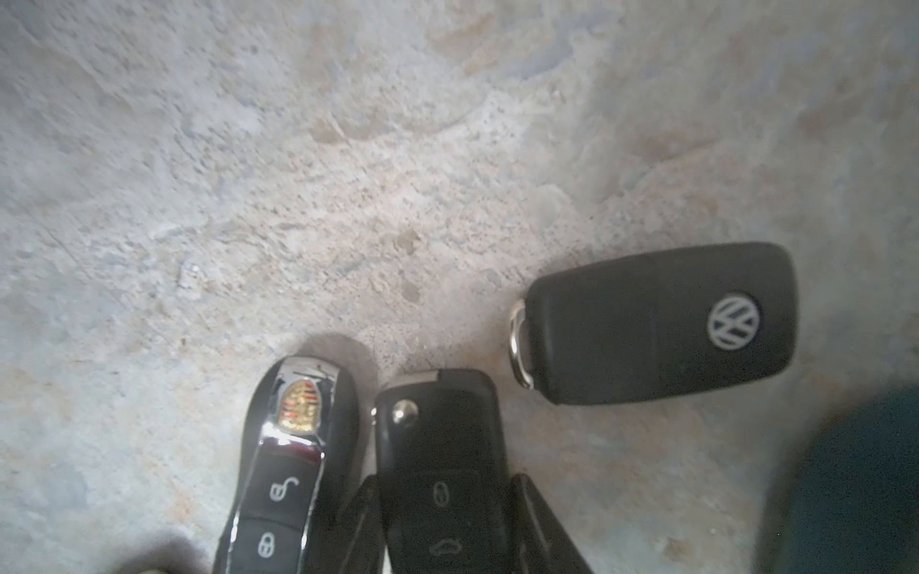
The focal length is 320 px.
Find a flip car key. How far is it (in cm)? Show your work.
Pixel: (440, 432)
Endpoints: (376, 475), (508, 469)
Size in pixels = √((508 - 376)² + (475 - 469)²) = 132 px
Physical size ≈ 3.4 cm
Distance = focal length · physical size / size in pixels = 320 · 3.4 / 132 = 8.2 cm
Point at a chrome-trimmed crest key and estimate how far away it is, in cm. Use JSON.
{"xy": [293, 462], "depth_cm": 8.6}
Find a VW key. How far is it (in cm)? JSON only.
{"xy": [661, 322], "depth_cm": 7.7}
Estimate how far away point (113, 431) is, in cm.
10.1
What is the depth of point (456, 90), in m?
0.09
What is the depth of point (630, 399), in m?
0.08
